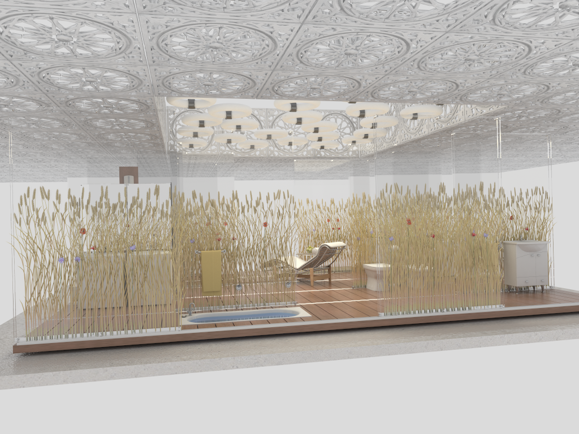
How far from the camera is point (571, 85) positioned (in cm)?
594

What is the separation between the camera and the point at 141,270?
581 centimetres

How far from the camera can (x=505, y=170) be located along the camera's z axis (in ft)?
27.0

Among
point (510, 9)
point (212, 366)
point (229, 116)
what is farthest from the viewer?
point (229, 116)

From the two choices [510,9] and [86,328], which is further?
[86,328]

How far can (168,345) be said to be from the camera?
5909 millimetres

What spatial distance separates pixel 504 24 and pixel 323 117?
354 inches

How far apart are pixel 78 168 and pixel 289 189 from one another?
2.98 m

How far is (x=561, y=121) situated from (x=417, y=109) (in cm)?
244

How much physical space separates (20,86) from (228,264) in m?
3.45

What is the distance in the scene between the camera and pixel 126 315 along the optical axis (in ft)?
18.9

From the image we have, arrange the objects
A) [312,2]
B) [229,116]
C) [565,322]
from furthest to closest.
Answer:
[229,116], [565,322], [312,2]

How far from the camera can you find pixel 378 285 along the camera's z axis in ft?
21.3

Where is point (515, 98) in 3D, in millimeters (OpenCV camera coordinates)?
(2940, -1549, 6527)

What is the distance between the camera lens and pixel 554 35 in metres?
4.23

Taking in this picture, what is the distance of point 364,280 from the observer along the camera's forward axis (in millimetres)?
9039

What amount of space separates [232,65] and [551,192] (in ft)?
20.3

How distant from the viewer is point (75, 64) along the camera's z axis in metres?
4.68

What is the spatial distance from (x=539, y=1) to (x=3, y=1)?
145 inches

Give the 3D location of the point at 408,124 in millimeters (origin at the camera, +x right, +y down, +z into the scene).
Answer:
(1550, -1211, 6530)

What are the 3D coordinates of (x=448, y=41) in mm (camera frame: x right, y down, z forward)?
(1384, -1527, 4361)

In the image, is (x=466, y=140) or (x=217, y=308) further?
(x=217, y=308)

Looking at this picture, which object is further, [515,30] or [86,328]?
[86,328]
